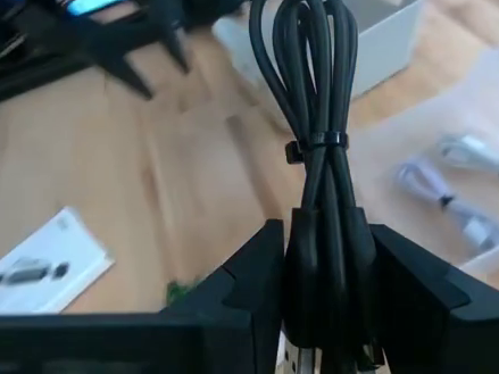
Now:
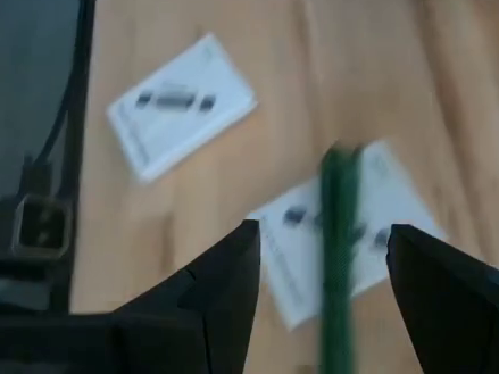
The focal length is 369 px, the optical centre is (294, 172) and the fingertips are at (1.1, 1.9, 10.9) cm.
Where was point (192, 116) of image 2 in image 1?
[45, 285]
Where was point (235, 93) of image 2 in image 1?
[90, 254]
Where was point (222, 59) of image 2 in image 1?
[78, 226]
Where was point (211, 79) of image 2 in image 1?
[66, 247]
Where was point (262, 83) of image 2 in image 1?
[115, 242]
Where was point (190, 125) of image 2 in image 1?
[43, 294]
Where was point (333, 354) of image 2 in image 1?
out of view
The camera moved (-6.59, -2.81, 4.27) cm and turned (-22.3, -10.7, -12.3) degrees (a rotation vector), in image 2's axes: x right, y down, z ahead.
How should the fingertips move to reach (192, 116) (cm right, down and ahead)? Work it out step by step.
Match in image 1: (45, 285)
Lens distortion: small
With the camera's turn undone = (45, 285) rotated by (22.3, 10.7, 12.3) degrees = (136, 93)
Disparity in x = 136 - 192 = -56 px
Pixels from centre = 136 - 294 = -158 px
Depth = (focal length × move right - pixels from centre × move ahead) / disparity = (369 × (-6.59) - (-158) × 4.27) / (-56) = (-2431.71 - (-674.66)) / (-56) = -1757.05 / (-56) = 31.4 cm
Right of the camera = (x - centre x) × depth / focal length = (192 - 294) × 31.4 / 369 = -8.7 cm
Down from the camera = (y - centre y) × depth / focal length = (116 - 172) × 31.4 / 369 = -4.8 cm
Offset = (right, down, depth) - fingertips = (-8.7, -4.8, 31.4) - (1.1, 1.9, 10.9) = (-9.8, -6.7, 20.5) cm
Would the fingertips close on that exact spot? no
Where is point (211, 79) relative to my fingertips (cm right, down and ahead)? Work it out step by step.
Match in image 1: (66, 247)
Lens distortion: small
With the camera's turn undone = (66, 247) rotated by (22.3, 10.7, 12.3) degrees = (154, 62)
Disparity in x = 154 - 211 = -57 px
Pixels from centre = 154 - 294 = -140 px
Depth = (focal length × move right - pixels from centre × move ahead) / disparity = (369 × (-6.59) - (-140) × 4.27) / (-57) = (-2431.71 - (-597.8)) / (-57) = -1833.91 / (-57) = 32.2 cm
Right of the camera = (x - centre x) × depth / focal length = (211 - 294) × 32.2 / 369 = -7.2 cm
Down from the camera = (y - centre y) × depth / focal length = (79 - 172) × 32.2 / 369 = -8.1 cm
Offset = (right, down, depth) - fingertips = (-7.2, -8.1, 32.2) - (1.1, 1.9, 10.9) = (-8.3, -10.0, 21.3) cm
Would the fingertips close on that exact spot? no
